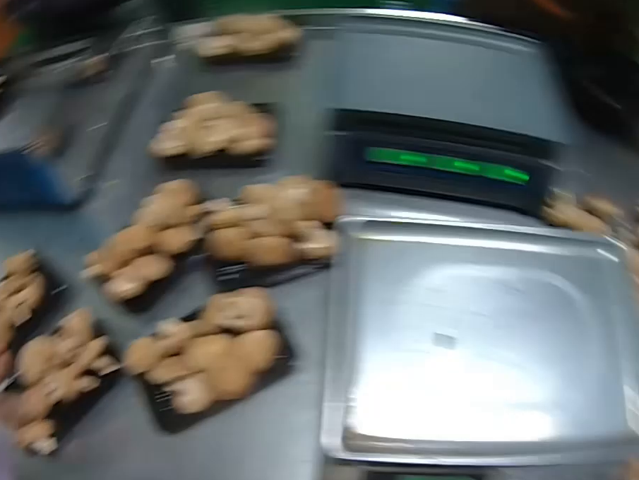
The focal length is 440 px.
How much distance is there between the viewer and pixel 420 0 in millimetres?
1833

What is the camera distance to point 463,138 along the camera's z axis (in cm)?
55.3

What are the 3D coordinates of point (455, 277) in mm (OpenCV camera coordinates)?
(139, 35, 428)

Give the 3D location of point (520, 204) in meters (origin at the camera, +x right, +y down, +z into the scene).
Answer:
(0.279, -0.057, 0.559)

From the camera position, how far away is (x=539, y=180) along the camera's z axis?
1.806 feet

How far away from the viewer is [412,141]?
0.552 meters

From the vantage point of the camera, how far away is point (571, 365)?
363 millimetres

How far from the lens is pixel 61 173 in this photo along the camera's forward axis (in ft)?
2.199

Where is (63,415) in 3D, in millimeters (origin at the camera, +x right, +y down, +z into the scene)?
(-331, 222, 463)

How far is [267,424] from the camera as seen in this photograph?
17.98 inches

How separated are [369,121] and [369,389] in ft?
1.119

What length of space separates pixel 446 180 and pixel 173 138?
0.411 metres

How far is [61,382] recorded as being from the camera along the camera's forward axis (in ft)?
1.513

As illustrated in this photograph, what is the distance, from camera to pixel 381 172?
1.881 feet

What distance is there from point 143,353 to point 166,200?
0.215 meters
